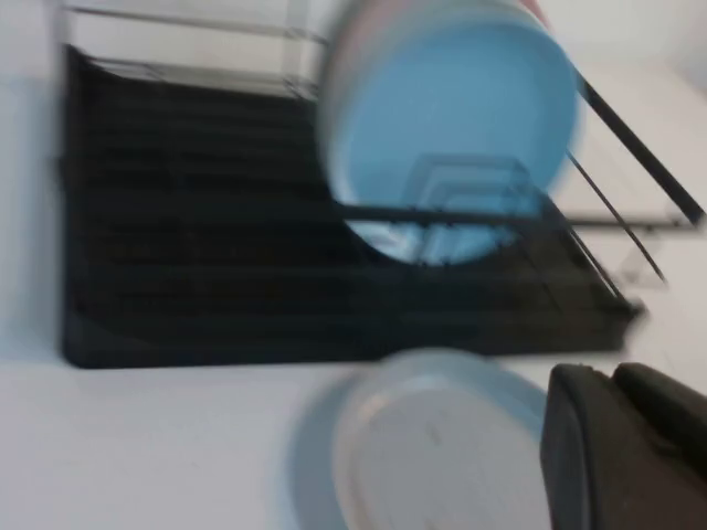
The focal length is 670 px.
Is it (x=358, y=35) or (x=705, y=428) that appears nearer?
(x=705, y=428)

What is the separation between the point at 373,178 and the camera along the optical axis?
1.540ft

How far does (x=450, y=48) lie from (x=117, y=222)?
262 millimetres

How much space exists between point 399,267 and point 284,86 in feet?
0.995

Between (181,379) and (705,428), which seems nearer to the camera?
(705,428)

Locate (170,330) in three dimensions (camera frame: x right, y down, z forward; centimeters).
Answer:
(-10.8, 3.5, 41.3)

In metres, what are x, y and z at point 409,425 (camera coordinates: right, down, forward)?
(0.040, 0.097, 0.426)

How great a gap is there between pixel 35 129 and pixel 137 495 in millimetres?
360

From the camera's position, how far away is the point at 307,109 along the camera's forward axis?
0.677 m

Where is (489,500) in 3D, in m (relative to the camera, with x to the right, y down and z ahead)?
(0.085, 0.134, 0.397)

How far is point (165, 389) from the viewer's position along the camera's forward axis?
417 mm

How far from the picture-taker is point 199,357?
0.426 metres

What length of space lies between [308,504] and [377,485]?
0.041 m

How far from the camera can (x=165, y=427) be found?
398mm

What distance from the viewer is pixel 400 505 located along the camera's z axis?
0.381 metres

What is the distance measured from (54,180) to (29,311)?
5.64 inches

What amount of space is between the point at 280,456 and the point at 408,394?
97 mm

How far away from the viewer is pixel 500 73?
44.1cm

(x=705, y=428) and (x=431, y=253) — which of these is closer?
(x=705, y=428)

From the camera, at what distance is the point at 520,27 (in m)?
0.409

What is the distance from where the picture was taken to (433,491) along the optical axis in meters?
0.393
